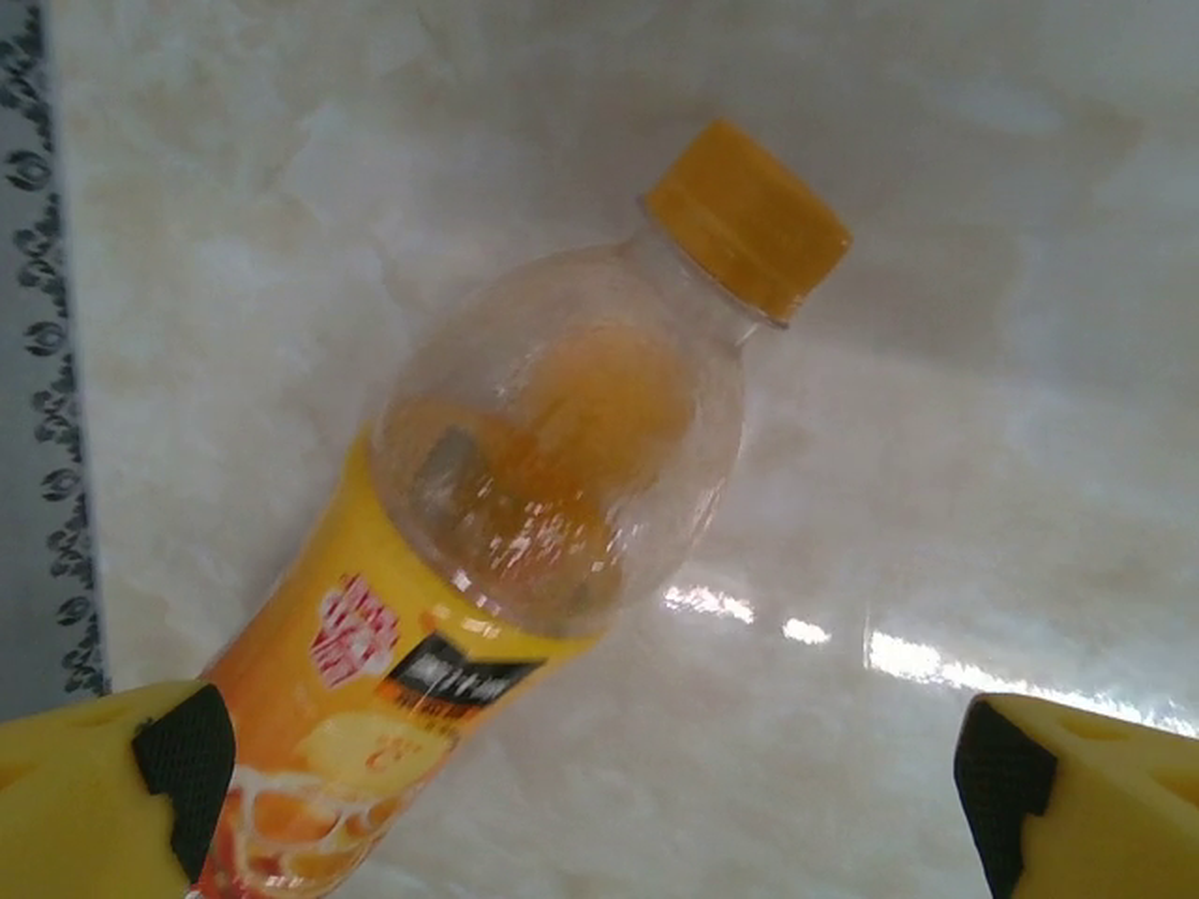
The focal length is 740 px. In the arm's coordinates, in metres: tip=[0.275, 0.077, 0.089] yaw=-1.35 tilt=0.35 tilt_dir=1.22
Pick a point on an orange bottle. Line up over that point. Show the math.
Orange bottle: at (544, 487)
Where the gripper would land: (692, 527)
Error right in the picture ≈ -0.020 m
Error up in the picture ≈ 0.020 m
Picture right, in the arm's axes = (cos(yaw), sin(yaw)) = (cos(-1.35), sin(-1.35)) = (0.219, -0.976)
Picture up, in the arm's axes = (-sin(yaw), cos(yaw)) = (0.976, 0.219)
Move = error right * picture right + error up * picture up = -0.020 * (0.219, -0.976) + 0.020 * (0.976, 0.219) = (0.015, 0.024) m
Goal = tip + move = (0.275, 0.077) + (0.015, 0.024) = (0.290, 0.101) m
Distance to move = sqrt(0.015^2 + 0.024^2) = 0.028 m
Already lined up (within 0.02 m)? 0.028 >= 0.02, so no
